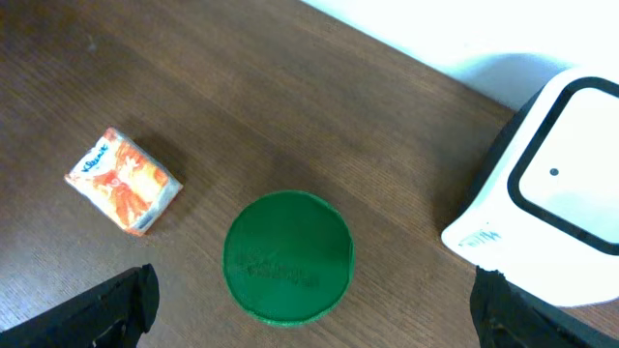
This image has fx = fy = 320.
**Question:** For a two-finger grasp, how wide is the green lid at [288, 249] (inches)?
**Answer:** 2.5 inches

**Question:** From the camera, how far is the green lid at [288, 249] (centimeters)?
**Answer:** 15.5 centimeters

